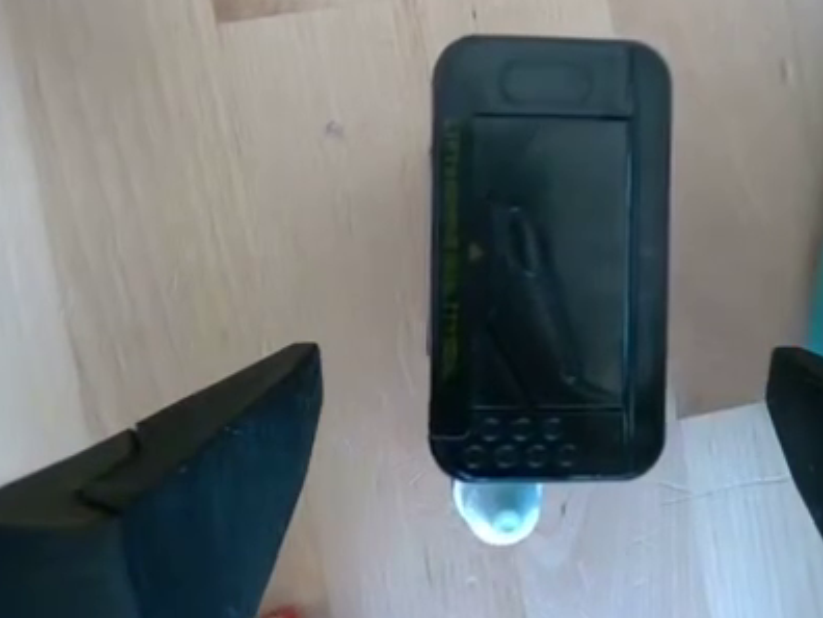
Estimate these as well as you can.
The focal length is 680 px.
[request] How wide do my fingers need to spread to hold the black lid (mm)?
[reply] The true width of the black lid is 29 mm.
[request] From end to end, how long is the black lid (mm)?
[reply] The actual length of the black lid is close to 55 mm.
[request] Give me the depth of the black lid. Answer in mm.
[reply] The black lid sits 82 mm from the camera.
